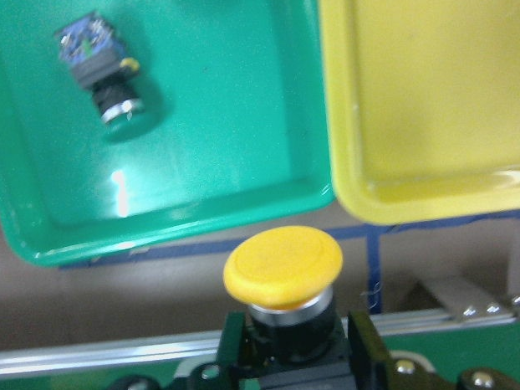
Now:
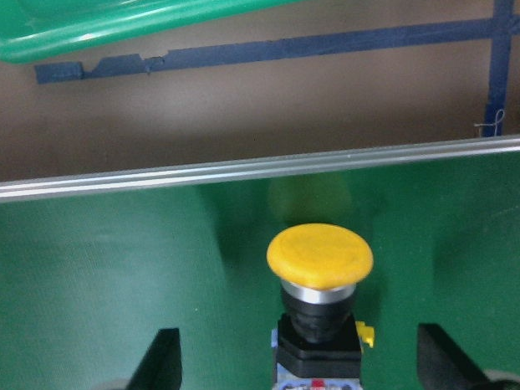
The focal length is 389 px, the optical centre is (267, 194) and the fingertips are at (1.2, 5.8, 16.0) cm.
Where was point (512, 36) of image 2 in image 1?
[379, 236]
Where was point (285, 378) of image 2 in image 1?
out of view
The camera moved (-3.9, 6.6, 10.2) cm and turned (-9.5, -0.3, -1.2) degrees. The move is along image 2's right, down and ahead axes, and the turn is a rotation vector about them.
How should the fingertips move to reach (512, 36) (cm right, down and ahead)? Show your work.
Match in image 1: (379, 236)
Lens distortion: small
Corrected for the turn = (379, 236) rotated by (9.5, 0.3, 1.2) degrees = (380, 174)
Shift in y = 174 - 36 = 138 px
Pixels from centre = 174 - 194 = -20 px
Depth = (focal length * move down - pixels from centre * move ahead) / shift = (389 * 6.6 - (-20) * 10.2) / 138 = (2567.4 - (-204)) / 138 = 2771.4 / 138 = 20.1 cm
Right of the camera = (x - centre x) * depth / focal length = (512 - 267) * 20.1 / 389 = 12.7 cm
Down from the camera = (y - centre y) * depth / focal length = (36 - 194) * 20.1 / 389 = -8.2 cm
From the fingertips = (right, down, depth) - fingertips = (12.7, -8.2, 20.1) - (1.2, 5.8, 16.0) = (11.5, -14.0, 4.1) cm
Would the fingertips close on that exact spot? no
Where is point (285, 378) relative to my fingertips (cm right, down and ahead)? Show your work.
Match in image 1: out of view, so can't triangulate
Estimated depth ≈ 15.8 cm
Right of the camera = (x - centre x) * depth / focal length = (285 - 267) * 15.8 / 389 = 0.7 cm
Down from the camera = (y - centre y) * depth / focal length = (378 - 194) * 15.8 / 389 = 7.5 cm
From the fingertips = (right, down, depth) - fingertips = (0.7, 7.5, 15.8) - (1.2, 5.8, 16.0) = (-0.5, 1.7, -0.2) cm
Would the fingertips close on that exact spot? maybe
